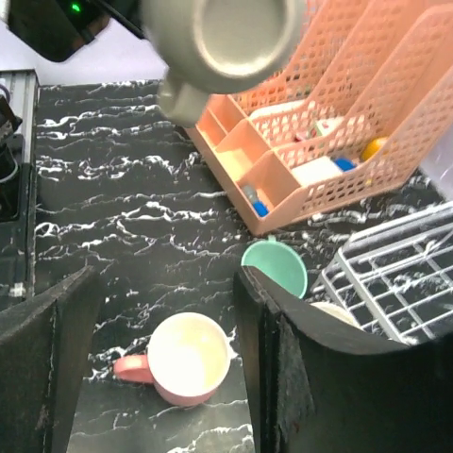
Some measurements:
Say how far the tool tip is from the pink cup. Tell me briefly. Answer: It's 26.0 cm.
